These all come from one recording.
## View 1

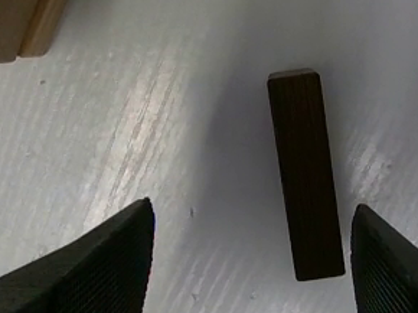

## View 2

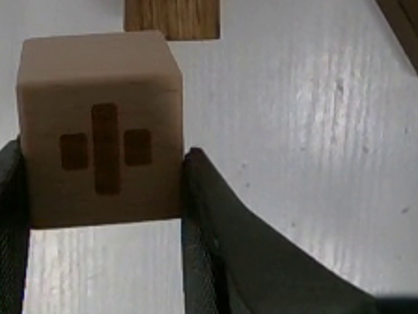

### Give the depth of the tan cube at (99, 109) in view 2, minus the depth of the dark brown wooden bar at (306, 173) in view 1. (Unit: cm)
-2.9 centimetres.

